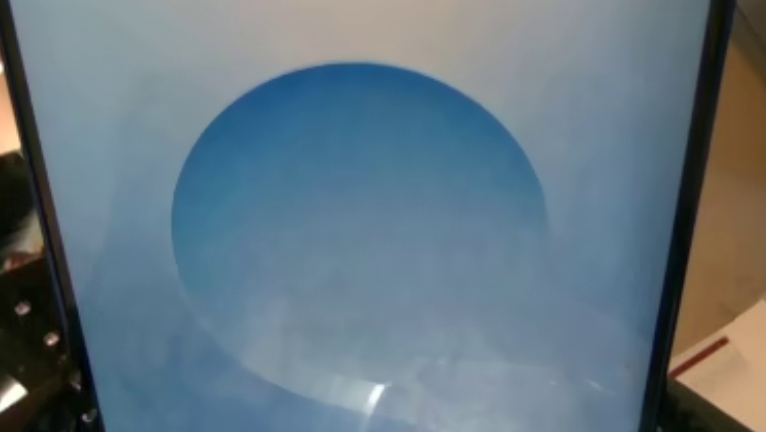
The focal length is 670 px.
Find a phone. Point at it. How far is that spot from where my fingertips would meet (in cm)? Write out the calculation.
Where the fingertips would meet: at (365, 411), depth ≈ 9.5 cm
Phone: at (360, 9), depth ≈ 7.1 cm
Ahead = object depth − fingertip depth = 7.1 − 9.5 = -2.4 cm
Right of the fingertips ≈ 0.0 cm
Down from the fingertips ≈ -5.1 cm
Straight-line distance = √(ahead² + right² + down²) = √((-2.4)² + 0.0² + (-5.1)²) = 5.6 cm
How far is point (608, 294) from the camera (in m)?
0.081
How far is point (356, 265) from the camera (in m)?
0.081
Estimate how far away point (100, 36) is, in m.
0.073
